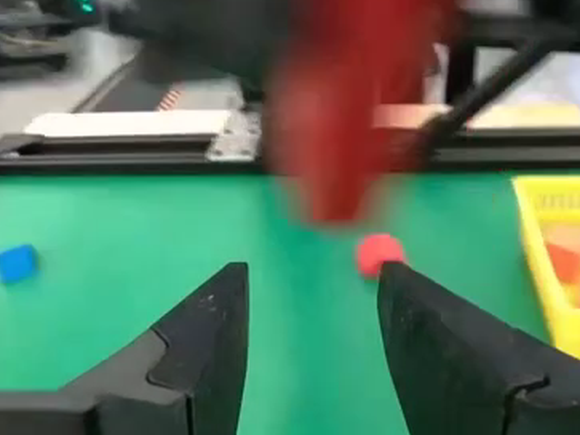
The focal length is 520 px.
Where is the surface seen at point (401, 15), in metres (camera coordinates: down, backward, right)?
(-0.029, -0.075, 0.016)

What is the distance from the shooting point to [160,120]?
683mm

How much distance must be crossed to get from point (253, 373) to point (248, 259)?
12.0cm

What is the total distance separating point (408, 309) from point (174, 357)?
0.141 feet

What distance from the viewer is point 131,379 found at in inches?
2.38

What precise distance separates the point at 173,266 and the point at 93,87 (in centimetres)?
295.1

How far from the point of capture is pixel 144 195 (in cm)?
54.6

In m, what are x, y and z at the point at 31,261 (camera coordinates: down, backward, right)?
(0.039, -0.452, -0.232)

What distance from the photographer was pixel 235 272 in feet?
0.33

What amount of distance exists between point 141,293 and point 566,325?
308mm

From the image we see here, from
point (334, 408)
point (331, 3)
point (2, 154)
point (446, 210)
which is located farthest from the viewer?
point (2, 154)

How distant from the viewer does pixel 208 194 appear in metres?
0.54

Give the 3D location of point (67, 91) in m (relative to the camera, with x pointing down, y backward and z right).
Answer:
(-0.787, -3.156, -1.394)

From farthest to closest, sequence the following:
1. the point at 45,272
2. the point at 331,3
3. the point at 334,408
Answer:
1. the point at 45,272
2. the point at 334,408
3. the point at 331,3

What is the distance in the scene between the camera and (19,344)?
38.6cm

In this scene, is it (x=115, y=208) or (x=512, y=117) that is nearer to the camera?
(x=115, y=208)

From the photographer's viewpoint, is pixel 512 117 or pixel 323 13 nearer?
pixel 323 13

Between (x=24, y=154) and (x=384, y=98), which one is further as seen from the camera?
(x=24, y=154)

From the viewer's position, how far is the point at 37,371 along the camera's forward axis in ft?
1.19

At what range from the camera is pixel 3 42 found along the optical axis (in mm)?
145

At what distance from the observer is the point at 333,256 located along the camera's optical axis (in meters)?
0.45

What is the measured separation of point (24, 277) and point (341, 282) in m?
0.28

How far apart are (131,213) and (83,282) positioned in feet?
0.34
